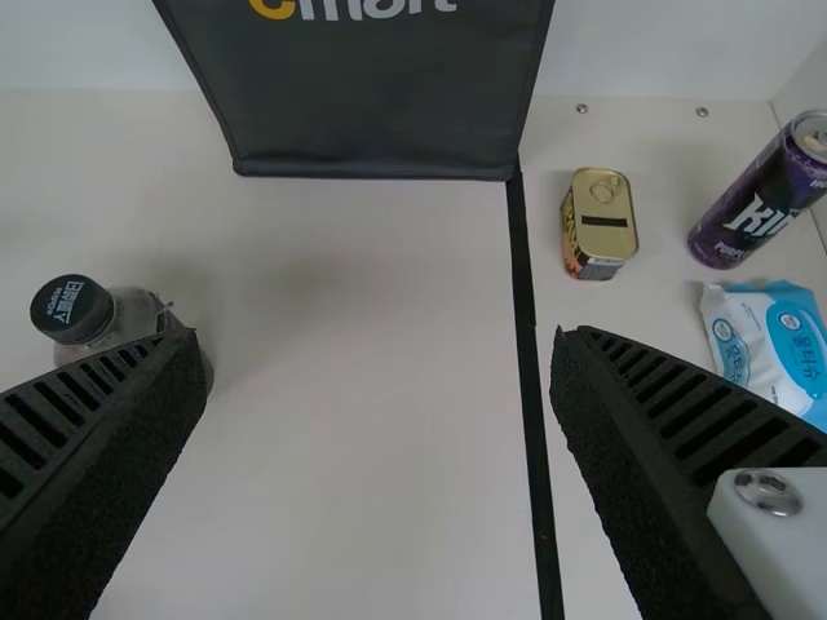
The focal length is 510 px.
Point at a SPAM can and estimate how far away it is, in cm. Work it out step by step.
Position in the image: (598, 213)
Opposite edges: (597, 167), (601, 280)
Size in pixels = sqrt((601 - 597)^2 + (280 - 167)^2) = 113 px
True size: about 10.9 cm
Depth = focal length * true size / size in pixels = 510 * 10.9 / 113 = 49.2 cm
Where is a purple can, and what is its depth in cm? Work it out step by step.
Position in the image: (785, 180)
Opposite edges: (747, 170), (794, 218)
Size in pixels = sqrt((794 - 747)^2 + (218 - 170)^2) = 67 px
True size: about 5.4 cm
Depth = focal length * true size / size in pixels = 510 * 5.4 / 67 = 41.1 cm
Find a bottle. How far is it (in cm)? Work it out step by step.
Position in the image: (91, 319)
Opposite edges: (39, 329), (149, 291)
Size in pixels = sqrt((149 - 39)^2 + (329 - 291)^2) = 116 px
True size: about 7.1 cm
Depth = focal length * true size / size in pixels = 510 * 7.1 / 116 = 31.2 cm
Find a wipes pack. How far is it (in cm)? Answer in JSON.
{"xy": [765, 330], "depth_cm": 41.6}
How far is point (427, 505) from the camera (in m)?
0.404
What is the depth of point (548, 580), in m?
0.383
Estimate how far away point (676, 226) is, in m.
0.522
